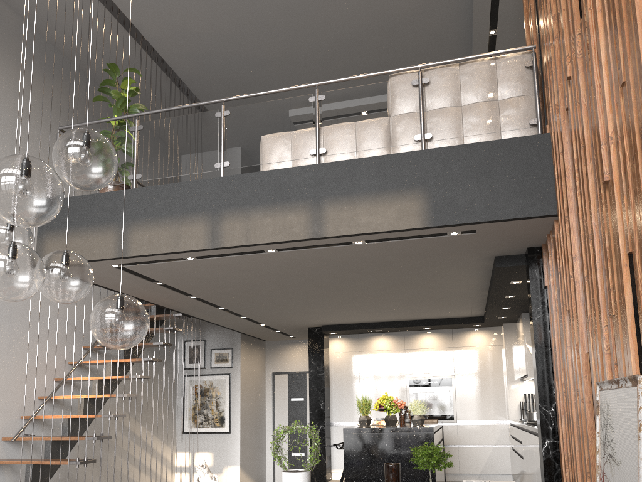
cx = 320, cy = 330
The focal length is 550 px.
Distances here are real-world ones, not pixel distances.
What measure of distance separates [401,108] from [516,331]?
466 cm

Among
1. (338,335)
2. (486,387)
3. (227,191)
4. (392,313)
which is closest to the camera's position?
(227,191)

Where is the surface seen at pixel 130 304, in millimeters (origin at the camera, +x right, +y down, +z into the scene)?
(-791, -109, 2274)

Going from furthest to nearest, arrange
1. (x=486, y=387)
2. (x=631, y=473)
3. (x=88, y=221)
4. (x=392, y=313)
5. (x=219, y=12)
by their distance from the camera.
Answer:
(x=486, y=387), (x=392, y=313), (x=219, y=12), (x=88, y=221), (x=631, y=473)

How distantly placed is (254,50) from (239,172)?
9.12ft

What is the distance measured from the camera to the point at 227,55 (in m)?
7.20

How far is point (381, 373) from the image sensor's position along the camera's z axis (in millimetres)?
8709

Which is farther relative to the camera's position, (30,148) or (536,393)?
(30,148)

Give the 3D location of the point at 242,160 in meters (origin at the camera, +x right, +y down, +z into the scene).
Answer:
(-0.65, -1.41, 4.56)

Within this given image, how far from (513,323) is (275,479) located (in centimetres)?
501

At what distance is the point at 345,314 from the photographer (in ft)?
25.1

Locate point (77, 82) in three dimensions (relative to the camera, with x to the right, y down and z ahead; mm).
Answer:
(-3264, -3319, 7354)

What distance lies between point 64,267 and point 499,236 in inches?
125

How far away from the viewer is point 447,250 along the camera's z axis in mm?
4624

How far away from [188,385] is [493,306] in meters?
5.27

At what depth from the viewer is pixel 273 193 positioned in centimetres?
437

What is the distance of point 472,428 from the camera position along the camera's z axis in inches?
325

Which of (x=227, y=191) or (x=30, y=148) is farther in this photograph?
(x=30, y=148)

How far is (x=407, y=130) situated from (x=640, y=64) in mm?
2395

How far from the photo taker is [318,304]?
6851 millimetres

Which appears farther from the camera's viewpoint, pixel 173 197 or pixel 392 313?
pixel 392 313

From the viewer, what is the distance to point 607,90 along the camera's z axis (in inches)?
96.6

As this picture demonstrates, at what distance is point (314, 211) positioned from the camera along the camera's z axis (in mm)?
4254
